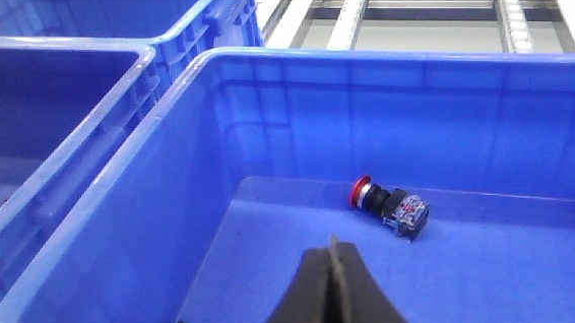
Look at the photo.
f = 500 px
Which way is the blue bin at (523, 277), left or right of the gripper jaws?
right
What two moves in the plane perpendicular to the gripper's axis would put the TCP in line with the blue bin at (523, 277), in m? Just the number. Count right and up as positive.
0.173, -0.193
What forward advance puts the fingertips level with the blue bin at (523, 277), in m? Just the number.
0.279
